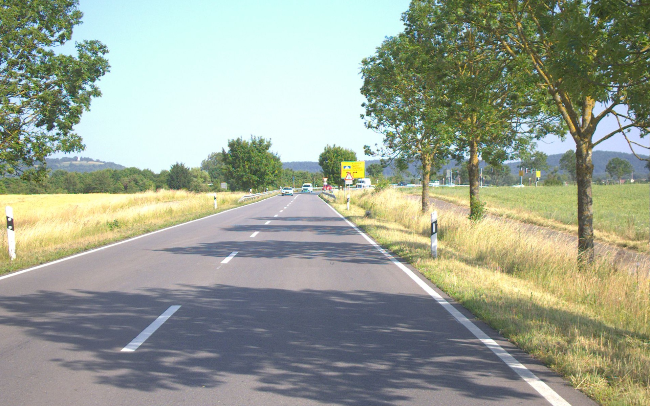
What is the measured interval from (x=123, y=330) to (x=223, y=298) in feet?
11.5

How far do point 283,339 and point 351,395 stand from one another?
117 inches

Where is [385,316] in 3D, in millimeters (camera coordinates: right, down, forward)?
(728, 1366, 13505)

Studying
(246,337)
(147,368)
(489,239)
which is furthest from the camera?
(489,239)

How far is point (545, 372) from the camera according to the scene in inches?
377

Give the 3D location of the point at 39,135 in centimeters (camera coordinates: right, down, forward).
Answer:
(-707, -158, 2898)

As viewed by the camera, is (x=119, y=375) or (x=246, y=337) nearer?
(x=119, y=375)

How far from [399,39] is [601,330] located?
23.9m

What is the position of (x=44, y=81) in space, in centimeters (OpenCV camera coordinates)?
(-740, -311, 3088)

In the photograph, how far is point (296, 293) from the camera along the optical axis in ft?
53.4

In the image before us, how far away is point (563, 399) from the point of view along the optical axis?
830 cm

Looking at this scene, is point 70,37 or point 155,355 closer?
point 155,355

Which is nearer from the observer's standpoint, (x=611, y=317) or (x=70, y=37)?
(x=611, y=317)

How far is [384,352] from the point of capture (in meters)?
10.6

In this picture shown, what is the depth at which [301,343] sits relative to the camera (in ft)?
36.5

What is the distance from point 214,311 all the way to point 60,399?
567 centimetres

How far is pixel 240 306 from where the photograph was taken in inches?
573

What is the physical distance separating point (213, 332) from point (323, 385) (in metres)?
3.20

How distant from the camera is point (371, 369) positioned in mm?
9560

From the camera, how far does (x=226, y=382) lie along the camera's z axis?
29.5ft

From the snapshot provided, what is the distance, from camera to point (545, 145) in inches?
1503

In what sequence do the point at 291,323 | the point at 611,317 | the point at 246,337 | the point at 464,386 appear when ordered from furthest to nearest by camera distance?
1. the point at 611,317
2. the point at 291,323
3. the point at 246,337
4. the point at 464,386

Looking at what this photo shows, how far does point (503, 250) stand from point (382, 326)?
1552 cm
